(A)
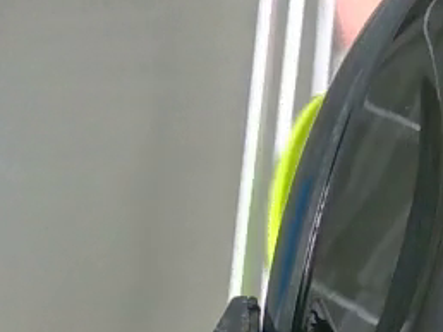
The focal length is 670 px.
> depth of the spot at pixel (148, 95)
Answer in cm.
~47.6 cm.
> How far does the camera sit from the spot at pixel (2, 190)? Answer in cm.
~49.8 cm.
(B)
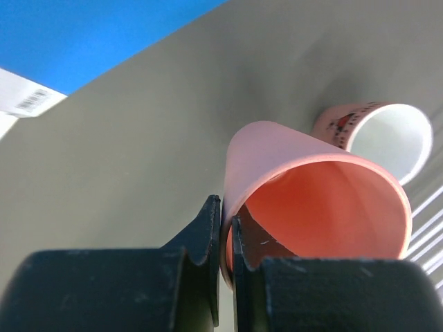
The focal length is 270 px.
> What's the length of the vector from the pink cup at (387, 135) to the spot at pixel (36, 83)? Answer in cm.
~28.6 cm.
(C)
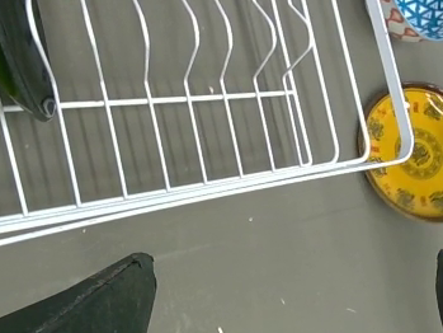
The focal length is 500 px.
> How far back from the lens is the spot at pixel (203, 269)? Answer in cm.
~36.7 cm.
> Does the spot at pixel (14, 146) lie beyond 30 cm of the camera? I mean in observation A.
Yes.
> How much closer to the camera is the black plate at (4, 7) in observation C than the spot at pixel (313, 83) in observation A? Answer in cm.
21.2 cm.
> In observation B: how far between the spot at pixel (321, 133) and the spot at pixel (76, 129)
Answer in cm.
~23.3 cm.
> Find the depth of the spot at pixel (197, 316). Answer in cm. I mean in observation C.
~35.6 cm.
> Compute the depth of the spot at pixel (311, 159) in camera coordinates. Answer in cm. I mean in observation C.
~43.4 cm.
